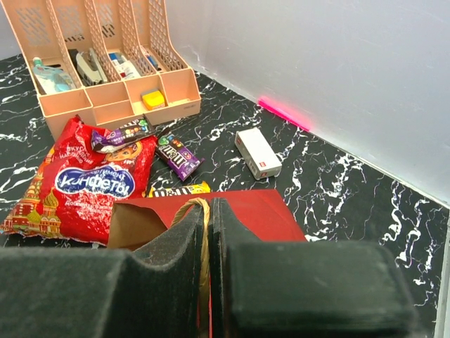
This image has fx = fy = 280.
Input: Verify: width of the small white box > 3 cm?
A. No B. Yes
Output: B. Yes
